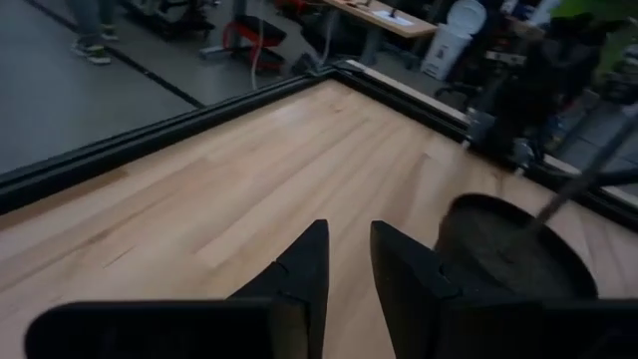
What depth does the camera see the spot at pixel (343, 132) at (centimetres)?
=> The depth is 53.5 cm.
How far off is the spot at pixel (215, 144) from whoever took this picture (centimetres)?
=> It's 41.0 cm away.
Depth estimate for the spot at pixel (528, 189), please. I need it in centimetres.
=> Approximately 57.1 cm.
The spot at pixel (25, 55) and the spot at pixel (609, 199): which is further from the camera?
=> My answer is the spot at pixel (25, 55).
